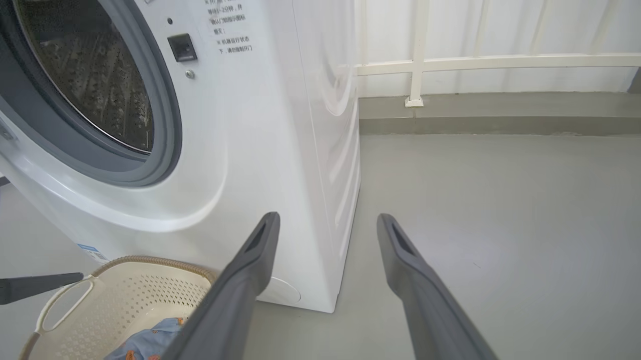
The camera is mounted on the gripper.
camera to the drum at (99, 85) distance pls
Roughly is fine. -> 407 mm.
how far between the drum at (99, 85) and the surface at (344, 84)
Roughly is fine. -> 421 mm.
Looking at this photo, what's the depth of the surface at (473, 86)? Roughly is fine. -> 960 mm.
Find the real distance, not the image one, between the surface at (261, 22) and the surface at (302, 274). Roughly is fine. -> 313 mm.
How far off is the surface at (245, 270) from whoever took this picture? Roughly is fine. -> 72 mm.
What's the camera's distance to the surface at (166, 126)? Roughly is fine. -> 261 mm.
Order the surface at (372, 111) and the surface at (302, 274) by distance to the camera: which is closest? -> The surface at (302, 274).
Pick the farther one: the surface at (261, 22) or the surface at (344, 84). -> The surface at (344, 84).
